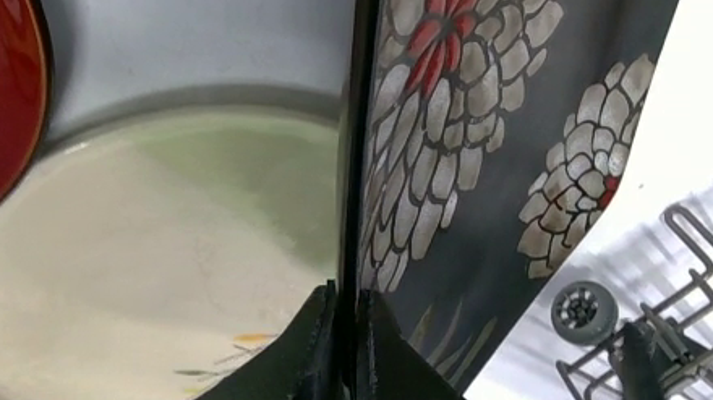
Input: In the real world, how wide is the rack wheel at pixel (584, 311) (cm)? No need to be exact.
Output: 4 cm
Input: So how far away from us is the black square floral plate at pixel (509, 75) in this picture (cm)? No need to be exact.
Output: 19 cm
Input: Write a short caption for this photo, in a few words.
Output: Gripper at a floral-patterned dish
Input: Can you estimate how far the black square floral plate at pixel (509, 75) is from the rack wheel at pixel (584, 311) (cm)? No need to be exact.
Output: 19 cm
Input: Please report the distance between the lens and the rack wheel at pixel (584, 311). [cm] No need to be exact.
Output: 34 cm
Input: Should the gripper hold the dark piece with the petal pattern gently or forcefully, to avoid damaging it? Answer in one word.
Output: Gently
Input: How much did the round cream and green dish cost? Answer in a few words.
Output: Can't tell from the photo
